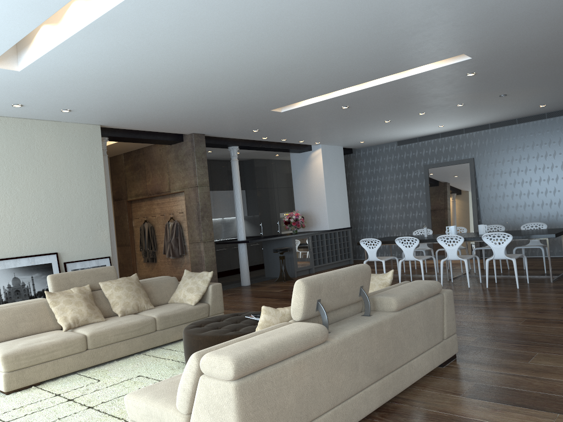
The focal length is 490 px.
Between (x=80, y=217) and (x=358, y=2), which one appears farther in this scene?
(x=80, y=217)

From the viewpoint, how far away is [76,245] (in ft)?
23.0

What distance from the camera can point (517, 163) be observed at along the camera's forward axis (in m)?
10.5

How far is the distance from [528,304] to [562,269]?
3.06m

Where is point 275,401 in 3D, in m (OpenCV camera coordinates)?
(-0.03, 0.95, 2.43)

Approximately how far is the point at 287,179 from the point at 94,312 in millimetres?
9438

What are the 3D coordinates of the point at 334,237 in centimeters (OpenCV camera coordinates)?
(130, 66, 1205)

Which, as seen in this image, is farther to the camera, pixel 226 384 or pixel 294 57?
pixel 294 57

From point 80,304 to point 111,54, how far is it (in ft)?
8.46

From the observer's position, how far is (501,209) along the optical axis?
35.4ft

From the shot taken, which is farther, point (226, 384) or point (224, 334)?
point (224, 334)

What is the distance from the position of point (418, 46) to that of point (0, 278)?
5729 mm

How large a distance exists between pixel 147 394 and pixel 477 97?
714cm

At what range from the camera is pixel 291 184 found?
46.9ft

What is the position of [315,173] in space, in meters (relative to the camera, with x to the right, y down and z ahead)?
(0.82, -0.91, 11.84)

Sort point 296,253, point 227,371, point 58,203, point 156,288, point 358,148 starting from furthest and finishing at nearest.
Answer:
point 358,148, point 296,253, point 58,203, point 156,288, point 227,371

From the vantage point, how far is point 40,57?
446 cm

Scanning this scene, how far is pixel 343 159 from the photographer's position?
12.4 metres

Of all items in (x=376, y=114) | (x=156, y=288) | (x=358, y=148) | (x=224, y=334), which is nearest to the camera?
(x=224, y=334)

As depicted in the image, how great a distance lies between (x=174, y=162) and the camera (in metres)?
9.19

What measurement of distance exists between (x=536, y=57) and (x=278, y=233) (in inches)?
344

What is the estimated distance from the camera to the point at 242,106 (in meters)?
7.12

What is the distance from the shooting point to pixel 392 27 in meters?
4.54
